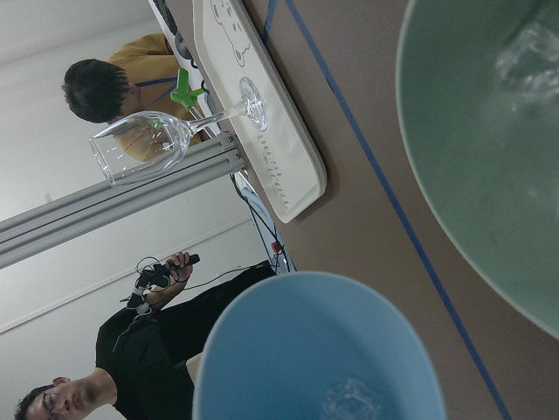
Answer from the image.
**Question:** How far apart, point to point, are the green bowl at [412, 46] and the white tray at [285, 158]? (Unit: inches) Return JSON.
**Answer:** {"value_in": 13.5}

